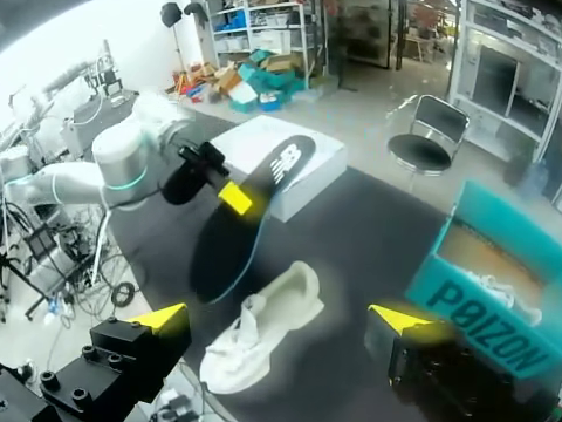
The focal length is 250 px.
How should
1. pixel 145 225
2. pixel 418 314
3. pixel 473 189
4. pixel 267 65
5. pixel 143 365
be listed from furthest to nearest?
pixel 267 65 > pixel 145 225 > pixel 473 189 > pixel 418 314 > pixel 143 365

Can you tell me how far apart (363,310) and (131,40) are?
495.8 centimetres

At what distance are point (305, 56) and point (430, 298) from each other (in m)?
3.470

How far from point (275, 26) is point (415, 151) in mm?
3114

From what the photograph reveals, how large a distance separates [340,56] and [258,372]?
4.113 m

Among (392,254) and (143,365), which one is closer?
(143,365)

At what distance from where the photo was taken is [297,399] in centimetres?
34.4

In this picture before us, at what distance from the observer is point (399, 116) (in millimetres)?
2669

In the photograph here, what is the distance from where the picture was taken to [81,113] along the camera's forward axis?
7.657ft

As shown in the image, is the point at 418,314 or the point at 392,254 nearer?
the point at 418,314

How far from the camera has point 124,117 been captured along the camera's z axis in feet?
4.987

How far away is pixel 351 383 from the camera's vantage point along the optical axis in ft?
1.154

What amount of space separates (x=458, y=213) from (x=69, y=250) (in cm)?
231.6

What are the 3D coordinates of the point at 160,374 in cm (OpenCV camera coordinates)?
(-4.8, 6.5, 7.5)

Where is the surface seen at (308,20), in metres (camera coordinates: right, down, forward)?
(0.370, -2.602, 2.630)

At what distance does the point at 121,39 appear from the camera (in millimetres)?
2820

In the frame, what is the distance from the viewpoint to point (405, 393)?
5.9 cm

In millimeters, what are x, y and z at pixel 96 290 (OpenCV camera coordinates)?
(-1334, 556, 1354)

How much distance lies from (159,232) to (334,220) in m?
0.491

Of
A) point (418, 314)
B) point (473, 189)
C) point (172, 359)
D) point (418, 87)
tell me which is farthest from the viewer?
point (418, 87)

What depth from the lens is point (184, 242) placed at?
62.4 centimetres

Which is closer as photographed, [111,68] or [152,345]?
[152,345]

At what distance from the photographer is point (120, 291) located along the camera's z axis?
1323mm
